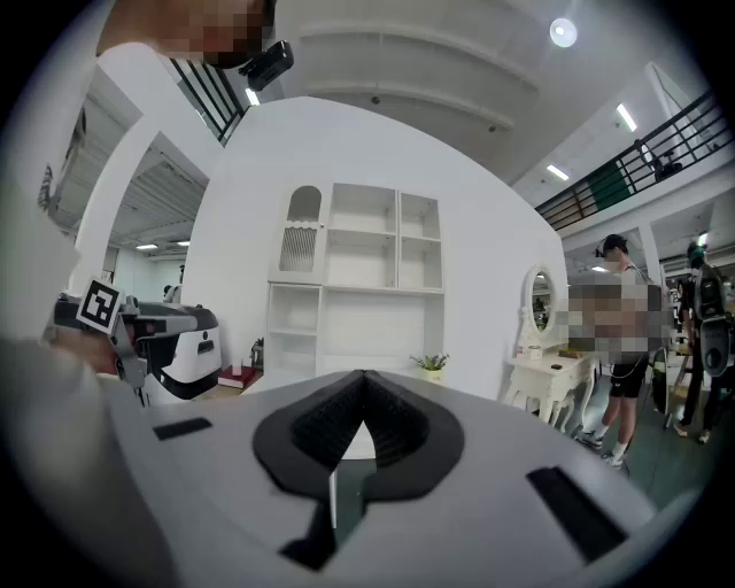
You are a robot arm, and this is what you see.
<question>farther from camera: the spot at pixel (x=507, y=225) or the spot at pixel (x=208, y=318)? Use a full sentence.</question>
<answer>Between the spot at pixel (x=507, y=225) and the spot at pixel (x=208, y=318), the object deeper in the scene is the spot at pixel (x=507, y=225).</answer>
<question>how far apart the spot at pixel (x=372, y=130) and the spot at pixel (x=292, y=308)
Use a full sentence.</question>
<answer>The vector from the spot at pixel (x=372, y=130) to the spot at pixel (x=292, y=308) has a length of 178.3 centimetres.</answer>
<question>distance camera the spot at pixel (x=372, y=130)
Use a full sentence.</question>
<answer>The spot at pixel (x=372, y=130) has a depth from the camera of 133.8 centimetres.</answer>
<question>For the log: distance between the spot at pixel (x=405, y=246) and the spot at pixel (x=507, y=225)? Use a full sentence.</question>
<answer>As the crow flies, the spot at pixel (x=405, y=246) to the spot at pixel (x=507, y=225) is 110.0 centimetres.</answer>
